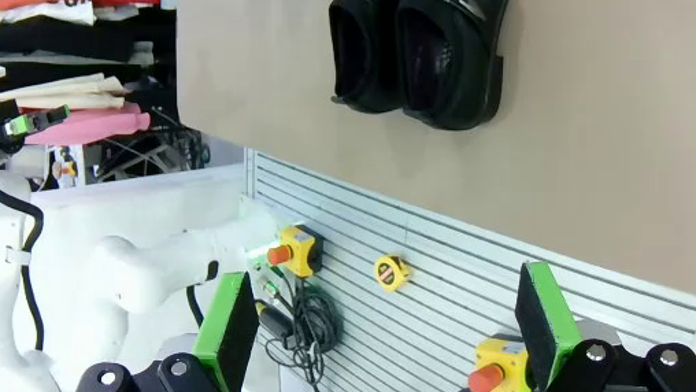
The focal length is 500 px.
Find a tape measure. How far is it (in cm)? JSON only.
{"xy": [392, 273], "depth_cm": 81.3}
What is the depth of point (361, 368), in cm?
93.5
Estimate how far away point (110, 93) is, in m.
1.771
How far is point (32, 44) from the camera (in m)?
1.461
